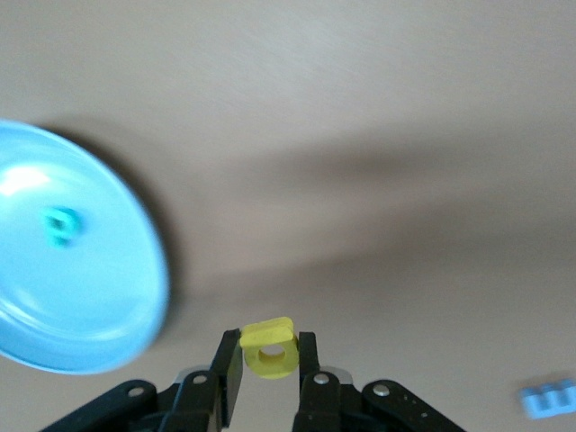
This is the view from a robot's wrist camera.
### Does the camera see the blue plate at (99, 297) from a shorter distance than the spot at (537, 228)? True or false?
False

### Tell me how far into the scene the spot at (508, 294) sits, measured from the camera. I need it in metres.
0.245 m

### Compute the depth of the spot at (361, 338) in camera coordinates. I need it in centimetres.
26.9 cm

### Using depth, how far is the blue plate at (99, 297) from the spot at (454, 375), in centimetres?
28.7 cm

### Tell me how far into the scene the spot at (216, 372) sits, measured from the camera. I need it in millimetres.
123 mm

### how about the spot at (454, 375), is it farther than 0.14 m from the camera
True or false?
True

